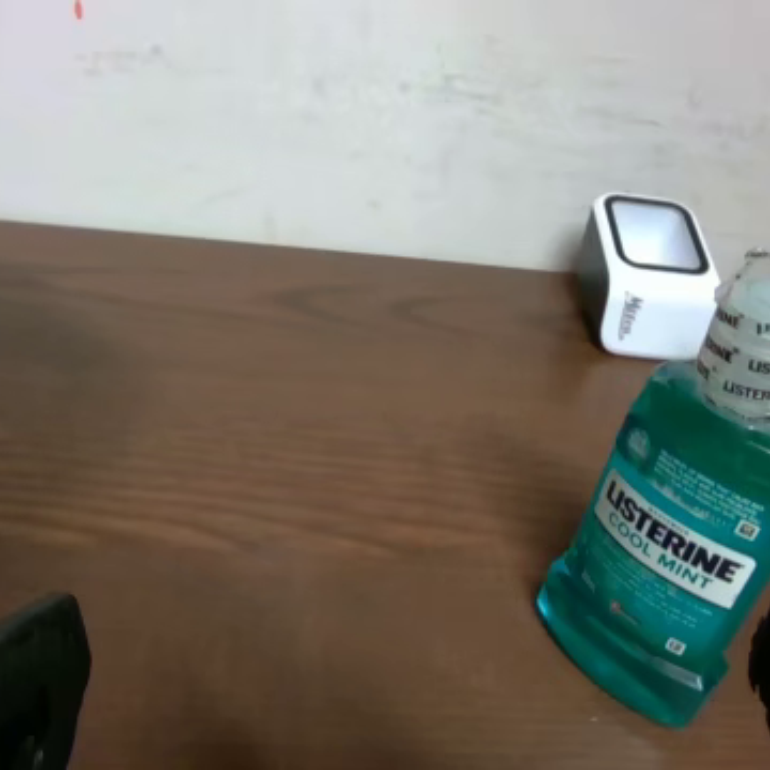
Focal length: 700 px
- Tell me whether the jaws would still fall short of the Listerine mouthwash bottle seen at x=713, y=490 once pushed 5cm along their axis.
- yes
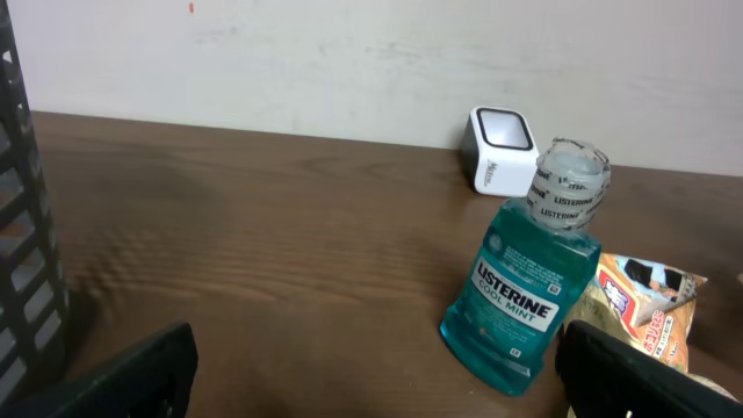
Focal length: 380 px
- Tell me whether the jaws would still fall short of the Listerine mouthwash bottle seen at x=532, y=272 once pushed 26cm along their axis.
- no
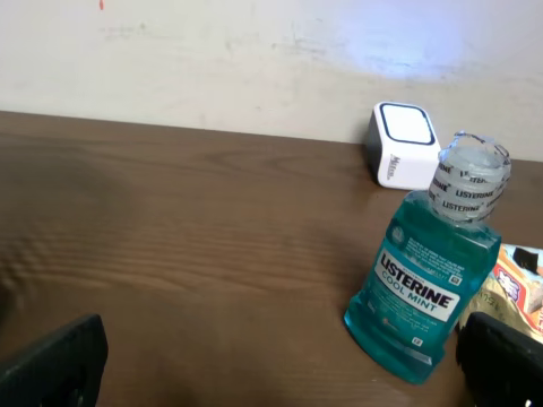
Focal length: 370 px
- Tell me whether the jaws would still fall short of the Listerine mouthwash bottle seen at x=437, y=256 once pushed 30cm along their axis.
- no
